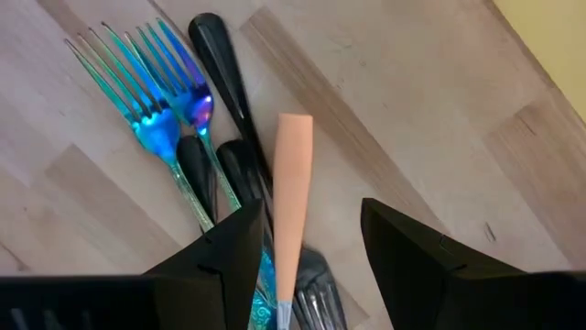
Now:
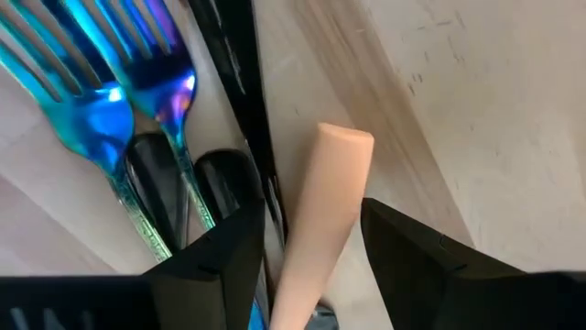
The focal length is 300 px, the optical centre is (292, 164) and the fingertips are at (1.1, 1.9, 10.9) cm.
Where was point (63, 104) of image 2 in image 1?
[141, 123]
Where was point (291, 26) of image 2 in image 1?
[259, 61]
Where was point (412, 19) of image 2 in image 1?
[327, 46]
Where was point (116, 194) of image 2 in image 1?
[173, 180]
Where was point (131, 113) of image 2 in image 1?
[178, 124]
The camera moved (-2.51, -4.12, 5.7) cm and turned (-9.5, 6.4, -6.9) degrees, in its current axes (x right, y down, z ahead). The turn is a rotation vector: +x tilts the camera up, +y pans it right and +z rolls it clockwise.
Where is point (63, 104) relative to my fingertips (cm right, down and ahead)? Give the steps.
Match in image 1: (141, 123)
Lens distortion: small
With the camera's turn undone = (141, 123) rotated by (9.5, -6.4, 6.9) degrees = (98, 44)
Disparity in y = 44 − 104 = -60 px
Pixels from centre = 44 − 164 = -120 px
Depth = (focal length × move down − pixels from centre × move ahead) / disparity = (300 × (-4.12) − (-120) × 5.7) / (-60) = (-1236 − (-684)) / (-60) = -552 / (-60) = 9.2 cm
Right of the camera = (x − centre x) × depth / focal length = (63 − 292) × 9.2 / 300 = -7.0 cm
Down from the camera = (y − centre y) × depth / focal length = (104 − 164) × 9.2 / 300 = -1.8 cm
Offset = (right, down, depth) − fingertips = (-7.0, -1.8, 9.2) − (1.1, 1.9, 10.9) = (-8.1, -3.7, -1.7) cm
Between the fingers? no
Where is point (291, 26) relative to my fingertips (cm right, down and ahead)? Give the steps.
Match in image 1: (259, 61)
Lens distortion: small
With the camera's turn undone = (259, 61) rotated by (9.5, -6.4, 6.9) degrees = (238, -7)
Disparity in x = 238 − 291 = -53 px
Pixels from centre = 238 − 292 = -54 px
Depth = (focal length × move right − pixels from centre × move ahead) / disparity = (300 × (-2.51) − (-54) × 5.7) / (-53) = (-753 − (-307.8)) / (-53) = -445.2 / (-53) = 8.4 cm
Right of the camera = (x − centre x) × depth / focal length = (291 − 292) × 8.4 / 300 = 0.0 cm
Down from the camera = (y − centre y) × depth / focal length = (26 − 164) × 8.4 / 300 = -3.9 cm
Offset = (right, down, depth) − fingertips = (0.0, -3.9, 8.4) − (1.1, 1.9, 10.9) = (-1.1, -5.8, -2.5) cm
Between the fingers? no
